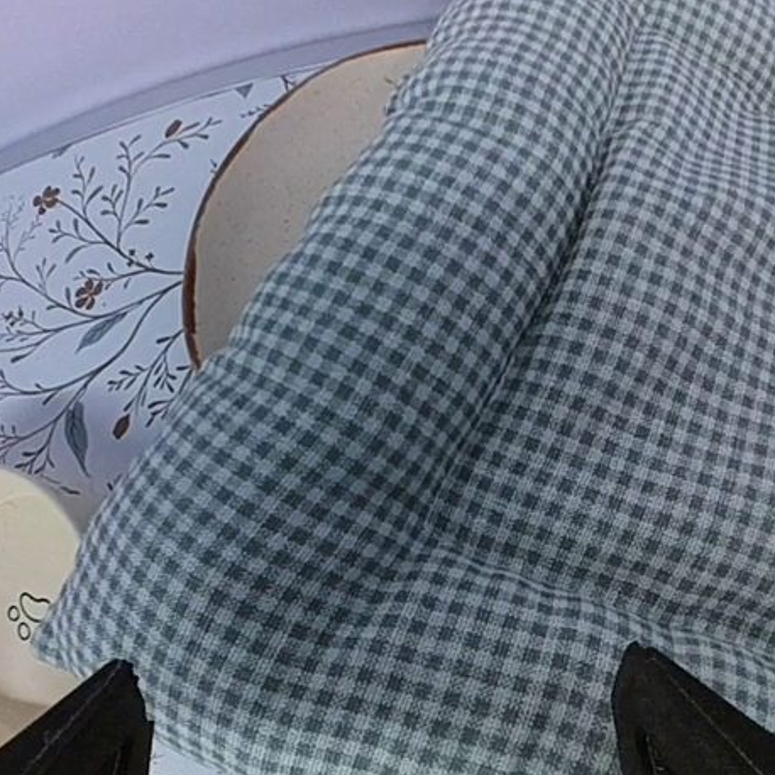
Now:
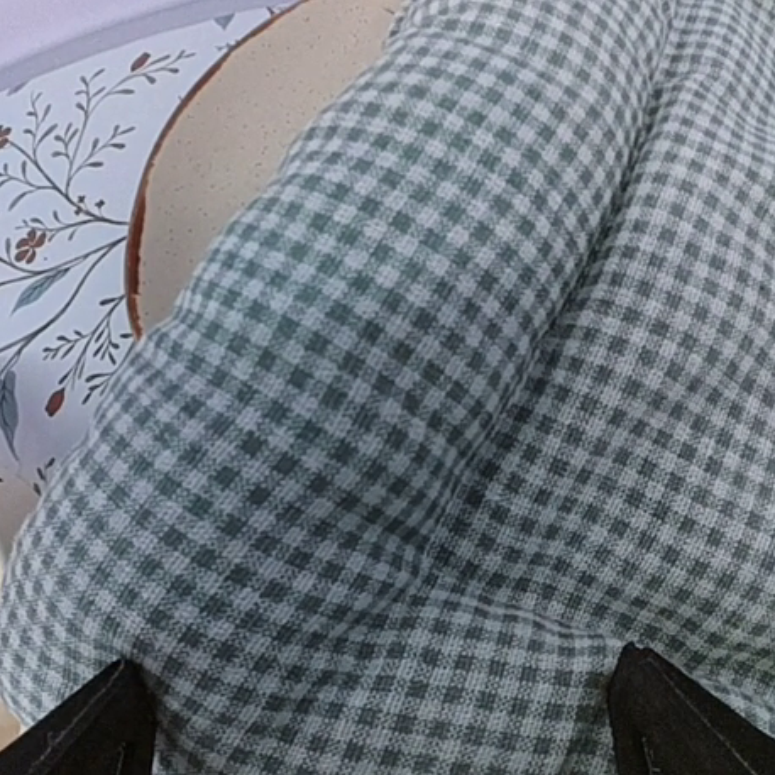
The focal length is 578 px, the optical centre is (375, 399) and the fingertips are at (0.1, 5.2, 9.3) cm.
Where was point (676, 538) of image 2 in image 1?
[640, 498]
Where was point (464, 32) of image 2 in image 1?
[439, 112]
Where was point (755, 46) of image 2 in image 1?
[694, 90]
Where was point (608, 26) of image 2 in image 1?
[557, 92]
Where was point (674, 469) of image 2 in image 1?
[632, 446]
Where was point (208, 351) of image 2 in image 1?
[254, 363]
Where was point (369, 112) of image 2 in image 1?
[367, 183]
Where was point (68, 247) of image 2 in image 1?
[124, 295]
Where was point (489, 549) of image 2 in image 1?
[477, 513]
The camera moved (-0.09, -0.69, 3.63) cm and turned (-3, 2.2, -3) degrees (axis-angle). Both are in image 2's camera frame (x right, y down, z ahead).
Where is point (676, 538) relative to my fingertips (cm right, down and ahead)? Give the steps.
Same point in image 1: (640, 498)
Lens distortion: too large to triangulate
Depth ≈ 9.0 cm
Right of the camera ≈ 5.3 cm
Down from the camera ≈ 2.4 cm
Offset = (right, down, depth) - fingertips = (5.3, 2.4, 9.0) - (0.1, 5.2, 9.3) = (5.2, -2.8, -0.3) cm
Between the fingers? no
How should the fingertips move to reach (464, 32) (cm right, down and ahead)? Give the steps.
Same point in image 1: (439, 112)
Lens distortion: too large to triangulate
Depth ≈ 10.6 cm
Right of the camera ≈ 1.9 cm
Down from the camera ≈ -7.9 cm
Offset = (right, down, depth) - fingertips = (1.9, -7.9, 10.6) - (0.1, 5.2, 9.3) = (1.8, -13.1, 1.3) cm
Between the fingers? no
